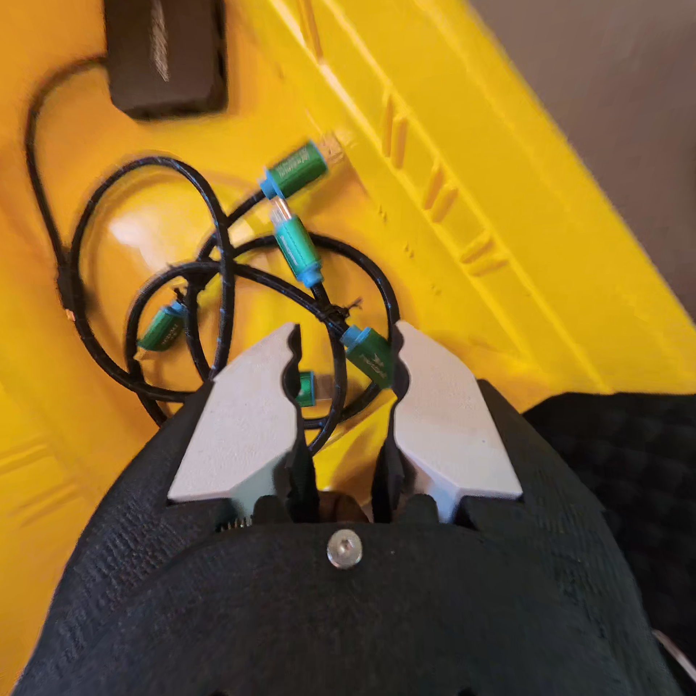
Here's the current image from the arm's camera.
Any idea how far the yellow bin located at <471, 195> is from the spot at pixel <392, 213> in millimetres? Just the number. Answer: 65
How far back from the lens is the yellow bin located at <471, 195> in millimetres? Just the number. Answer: 75
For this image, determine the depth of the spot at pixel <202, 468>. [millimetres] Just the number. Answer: 67
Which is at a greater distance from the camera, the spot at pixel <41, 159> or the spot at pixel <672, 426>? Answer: spot at pixel <41, 159>
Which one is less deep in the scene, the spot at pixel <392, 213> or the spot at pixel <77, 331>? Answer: spot at pixel <392, 213>
